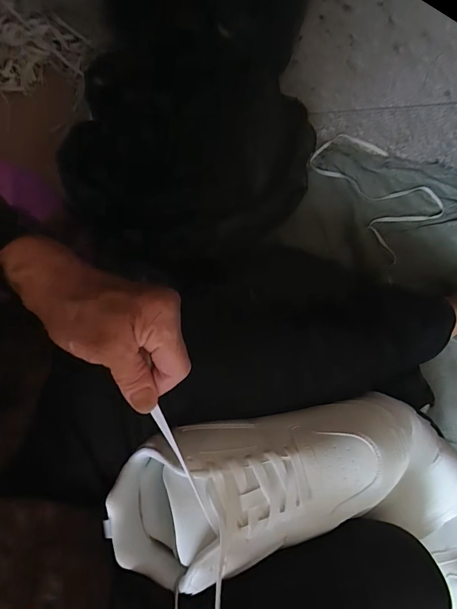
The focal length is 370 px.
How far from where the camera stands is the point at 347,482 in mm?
300

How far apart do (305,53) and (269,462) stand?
1.19m

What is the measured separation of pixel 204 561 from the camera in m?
0.26

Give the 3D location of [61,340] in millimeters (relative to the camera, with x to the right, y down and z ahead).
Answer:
(-102, 22, 227)

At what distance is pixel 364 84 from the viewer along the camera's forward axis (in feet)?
3.04

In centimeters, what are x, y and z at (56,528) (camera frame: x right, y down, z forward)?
(-12.9, 16.8, 27.8)

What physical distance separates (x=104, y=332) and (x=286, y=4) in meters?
0.68

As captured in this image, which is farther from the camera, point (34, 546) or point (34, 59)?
point (34, 59)

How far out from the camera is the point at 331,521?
324mm

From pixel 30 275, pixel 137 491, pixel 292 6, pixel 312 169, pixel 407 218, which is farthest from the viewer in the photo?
pixel 312 169

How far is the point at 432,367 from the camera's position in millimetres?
721

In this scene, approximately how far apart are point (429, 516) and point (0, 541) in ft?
1.39

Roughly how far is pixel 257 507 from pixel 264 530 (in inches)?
0.66

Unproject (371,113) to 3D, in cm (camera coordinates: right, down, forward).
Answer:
(36.3, -48.7, 94.3)

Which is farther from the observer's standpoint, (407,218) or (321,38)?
(321,38)

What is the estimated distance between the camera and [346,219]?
0.82 metres

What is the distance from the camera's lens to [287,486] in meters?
0.29

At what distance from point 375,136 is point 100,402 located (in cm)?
93.6

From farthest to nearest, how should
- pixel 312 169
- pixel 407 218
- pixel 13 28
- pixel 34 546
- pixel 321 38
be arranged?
pixel 13 28, pixel 321 38, pixel 312 169, pixel 407 218, pixel 34 546

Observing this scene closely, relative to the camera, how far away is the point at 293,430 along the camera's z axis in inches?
13.01

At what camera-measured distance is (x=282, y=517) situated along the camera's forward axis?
28.5 cm

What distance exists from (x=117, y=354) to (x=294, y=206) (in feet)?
2.08

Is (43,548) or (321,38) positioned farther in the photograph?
(321,38)
